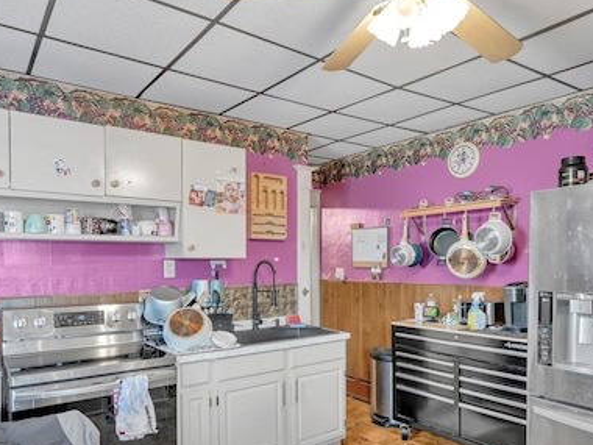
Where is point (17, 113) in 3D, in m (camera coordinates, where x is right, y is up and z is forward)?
(-1.51, 0.58, 2.63)

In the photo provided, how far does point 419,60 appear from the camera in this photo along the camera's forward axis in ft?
8.72

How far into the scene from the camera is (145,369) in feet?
8.03

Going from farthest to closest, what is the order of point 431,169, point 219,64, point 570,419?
1. point 431,169
2. point 219,64
3. point 570,419

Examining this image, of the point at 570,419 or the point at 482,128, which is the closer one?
the point at 570,419

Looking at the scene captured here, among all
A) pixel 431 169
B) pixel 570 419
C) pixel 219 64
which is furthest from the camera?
pixel 431 169

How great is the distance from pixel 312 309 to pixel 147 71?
3231 mm

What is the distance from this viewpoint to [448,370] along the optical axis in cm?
331

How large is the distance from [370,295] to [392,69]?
2450 millimetres

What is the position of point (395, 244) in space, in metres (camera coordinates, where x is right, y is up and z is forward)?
(0.94, -0.22, 4.40)

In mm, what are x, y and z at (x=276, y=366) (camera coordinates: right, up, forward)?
(-126, -946, 2984)

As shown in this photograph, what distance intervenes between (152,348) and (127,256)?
0.75 meters

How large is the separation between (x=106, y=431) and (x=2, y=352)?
0.80 meters

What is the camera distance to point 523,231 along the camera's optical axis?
3459mm

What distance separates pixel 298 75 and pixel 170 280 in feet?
5.42

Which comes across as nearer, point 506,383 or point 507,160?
point 506,383

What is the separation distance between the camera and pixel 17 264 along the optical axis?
2812 millimetres

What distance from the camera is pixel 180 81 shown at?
300 cm

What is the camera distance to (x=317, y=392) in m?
3.17

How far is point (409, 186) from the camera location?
4324 mm

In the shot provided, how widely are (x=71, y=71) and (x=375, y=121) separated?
7.03 ft

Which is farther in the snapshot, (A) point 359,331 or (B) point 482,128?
(A) point 359,331

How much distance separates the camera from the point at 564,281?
229cm
